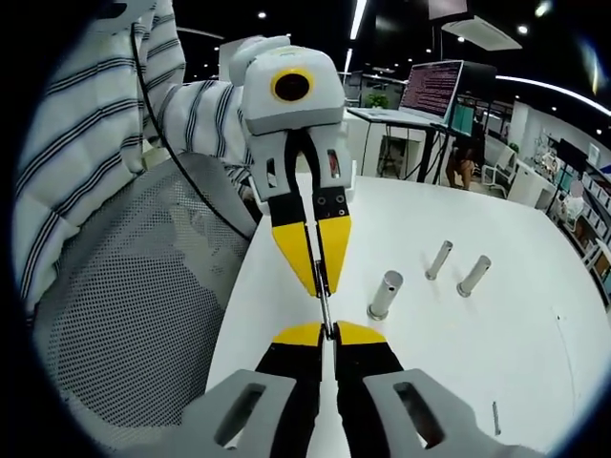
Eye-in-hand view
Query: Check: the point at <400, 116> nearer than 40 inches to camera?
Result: yes
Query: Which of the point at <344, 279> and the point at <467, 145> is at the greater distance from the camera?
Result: the point at <467, 145>
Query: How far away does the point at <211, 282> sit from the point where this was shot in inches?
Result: 9.6 inches
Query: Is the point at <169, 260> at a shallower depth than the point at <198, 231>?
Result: yes
